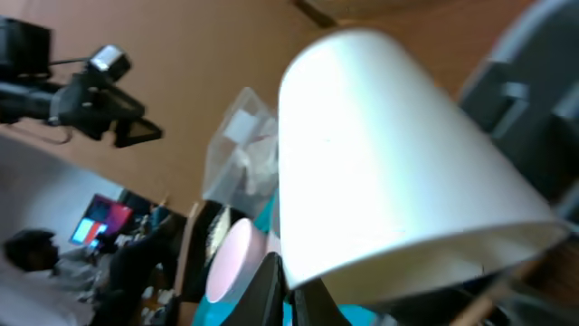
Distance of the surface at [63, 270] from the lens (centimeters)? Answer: Around 205.5 cm.
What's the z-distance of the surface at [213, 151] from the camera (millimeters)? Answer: Around 735 mm.
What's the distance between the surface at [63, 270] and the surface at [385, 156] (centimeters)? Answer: Around 265.5 cm.
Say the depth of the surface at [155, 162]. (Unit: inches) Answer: Around 40.5 in.
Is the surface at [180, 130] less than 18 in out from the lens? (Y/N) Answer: N.
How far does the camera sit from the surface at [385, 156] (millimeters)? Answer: Around 90 mm.
